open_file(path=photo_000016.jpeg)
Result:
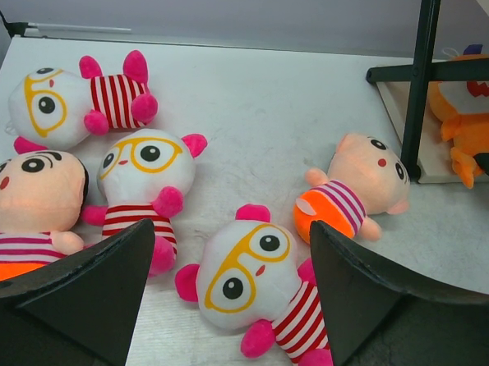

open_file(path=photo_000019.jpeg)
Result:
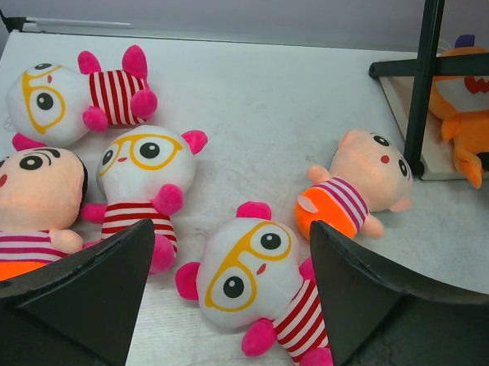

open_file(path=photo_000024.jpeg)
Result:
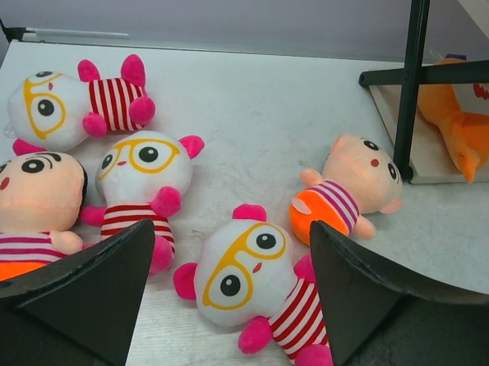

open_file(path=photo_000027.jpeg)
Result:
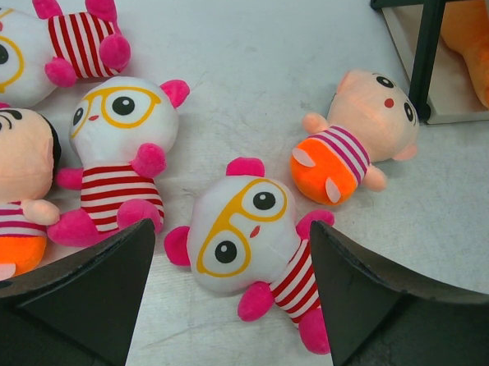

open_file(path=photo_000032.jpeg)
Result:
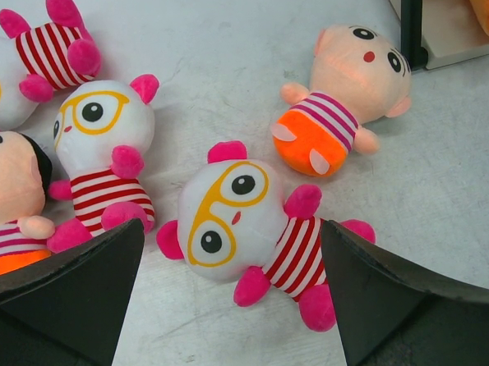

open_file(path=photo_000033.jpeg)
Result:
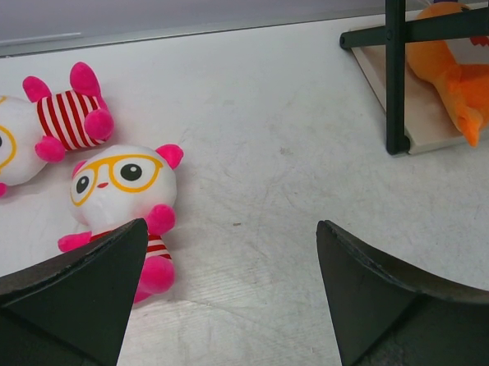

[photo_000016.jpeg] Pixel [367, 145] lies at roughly 0.412 meters from the camera.
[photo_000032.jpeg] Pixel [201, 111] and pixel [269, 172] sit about 0.152 meters from each other.
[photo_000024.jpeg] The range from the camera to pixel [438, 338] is 0.052 meters.
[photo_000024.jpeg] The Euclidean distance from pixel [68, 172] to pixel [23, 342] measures 0.335 meters.
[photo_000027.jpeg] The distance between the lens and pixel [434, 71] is 0.463 meters.
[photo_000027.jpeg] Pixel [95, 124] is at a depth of 0.314 meters.
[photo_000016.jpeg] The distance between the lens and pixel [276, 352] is 0.359 meters.
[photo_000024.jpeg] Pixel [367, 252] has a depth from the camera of 0.100 meters.
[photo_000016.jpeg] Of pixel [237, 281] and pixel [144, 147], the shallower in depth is pixel [237, 281].
